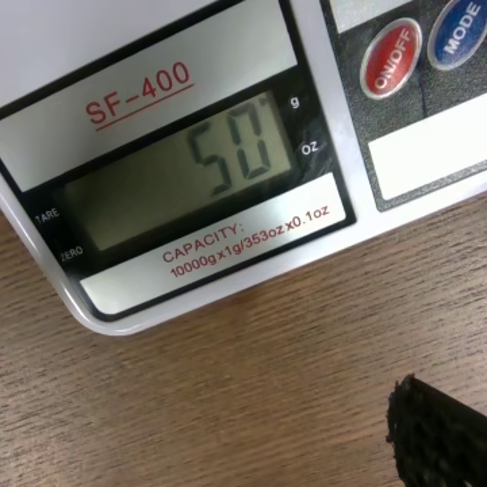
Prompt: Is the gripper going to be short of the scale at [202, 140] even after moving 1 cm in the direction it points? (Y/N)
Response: Y

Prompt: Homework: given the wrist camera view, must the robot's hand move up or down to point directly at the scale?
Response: Should be up.

